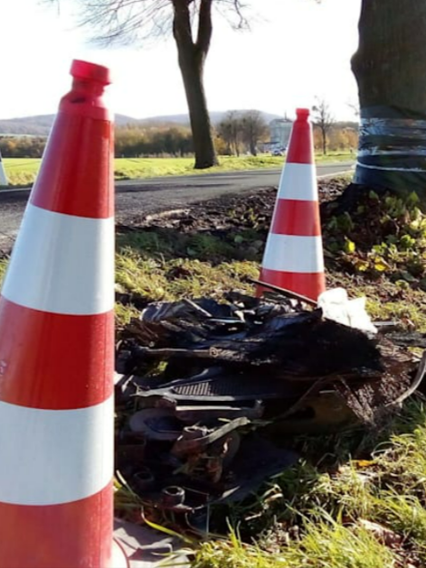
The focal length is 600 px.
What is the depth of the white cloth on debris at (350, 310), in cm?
268.8
